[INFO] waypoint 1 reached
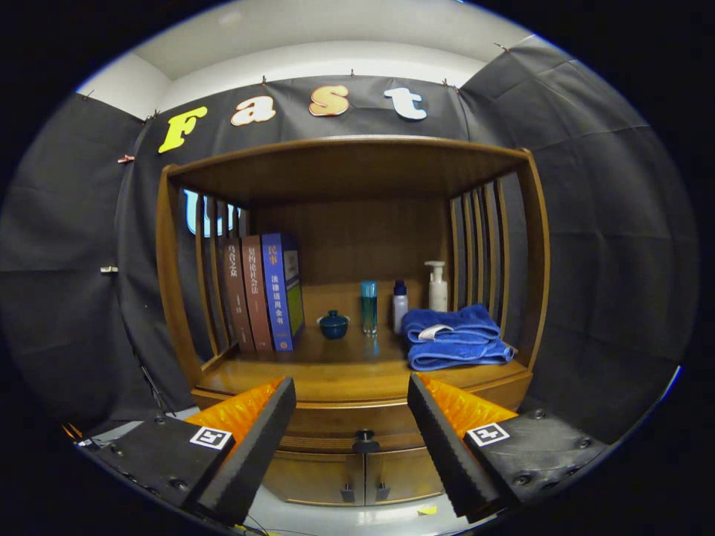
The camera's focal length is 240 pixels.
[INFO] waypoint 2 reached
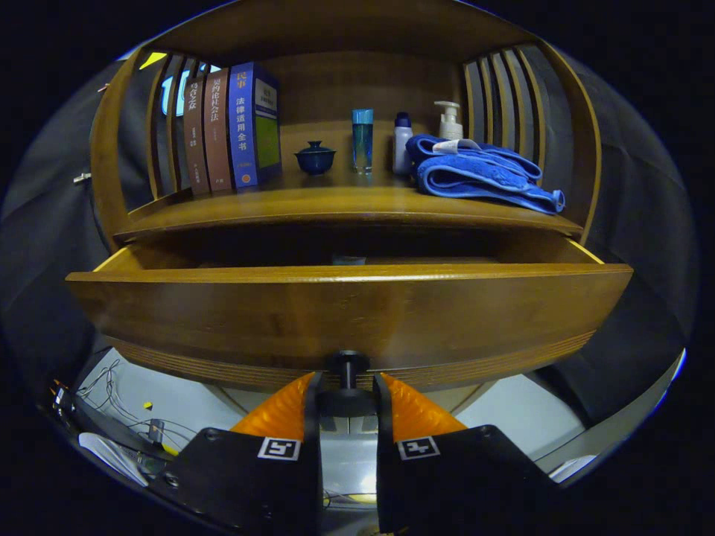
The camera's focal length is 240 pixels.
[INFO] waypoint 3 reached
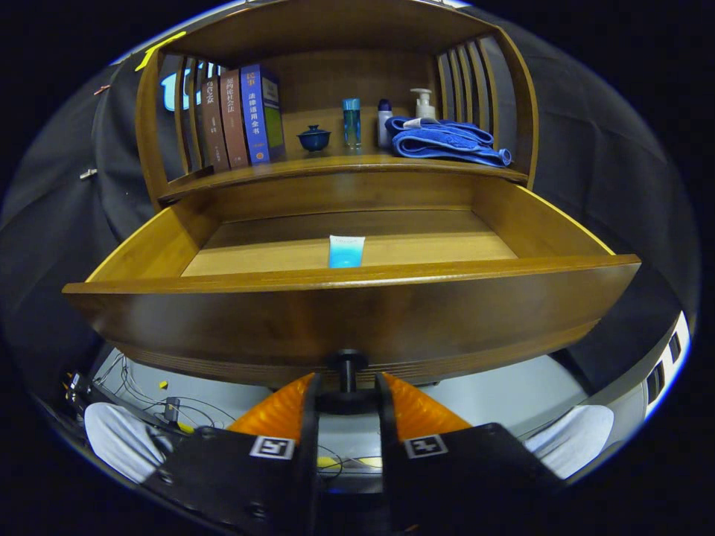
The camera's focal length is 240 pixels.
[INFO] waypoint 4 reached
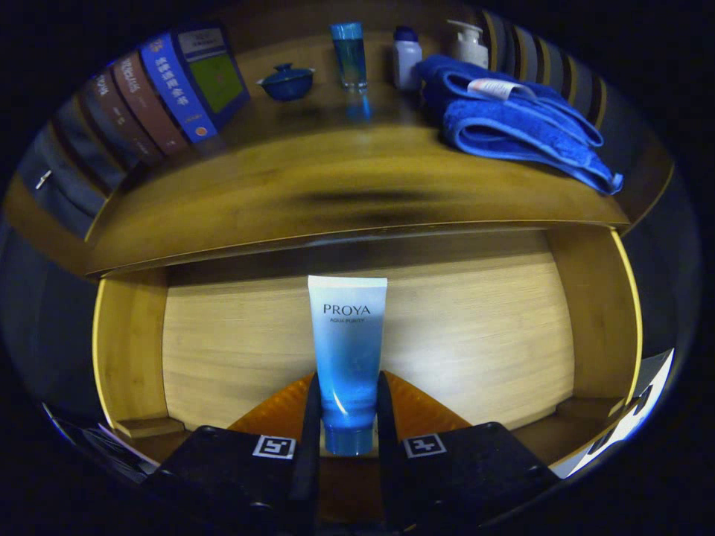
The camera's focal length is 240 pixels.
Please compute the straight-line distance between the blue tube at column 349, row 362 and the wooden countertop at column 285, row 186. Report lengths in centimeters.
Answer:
12 cm
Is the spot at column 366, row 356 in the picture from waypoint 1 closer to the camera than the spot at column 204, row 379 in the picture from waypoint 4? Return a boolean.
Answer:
False
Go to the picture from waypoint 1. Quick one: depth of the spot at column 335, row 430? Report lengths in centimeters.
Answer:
26 cm
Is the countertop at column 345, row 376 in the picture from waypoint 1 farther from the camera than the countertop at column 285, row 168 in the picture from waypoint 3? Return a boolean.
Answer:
True
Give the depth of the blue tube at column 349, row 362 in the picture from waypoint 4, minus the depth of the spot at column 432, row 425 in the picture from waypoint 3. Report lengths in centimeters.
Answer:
3 cm
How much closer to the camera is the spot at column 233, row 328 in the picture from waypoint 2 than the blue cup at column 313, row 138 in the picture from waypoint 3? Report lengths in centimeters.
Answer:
31 cm
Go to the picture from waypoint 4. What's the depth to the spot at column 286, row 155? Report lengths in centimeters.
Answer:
15 cm
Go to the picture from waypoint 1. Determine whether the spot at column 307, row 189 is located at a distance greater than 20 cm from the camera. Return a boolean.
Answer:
True
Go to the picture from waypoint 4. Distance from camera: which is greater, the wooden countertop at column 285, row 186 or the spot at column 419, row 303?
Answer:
The spot at column 419, row 303
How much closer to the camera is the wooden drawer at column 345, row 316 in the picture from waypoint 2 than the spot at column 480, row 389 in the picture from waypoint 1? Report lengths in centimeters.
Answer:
15 cm
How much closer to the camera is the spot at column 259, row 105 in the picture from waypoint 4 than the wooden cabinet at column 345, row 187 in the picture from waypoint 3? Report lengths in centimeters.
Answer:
13 cm
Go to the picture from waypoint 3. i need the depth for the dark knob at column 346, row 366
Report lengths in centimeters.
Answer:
12 cm
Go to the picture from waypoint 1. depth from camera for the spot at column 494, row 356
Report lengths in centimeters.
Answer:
33 cm
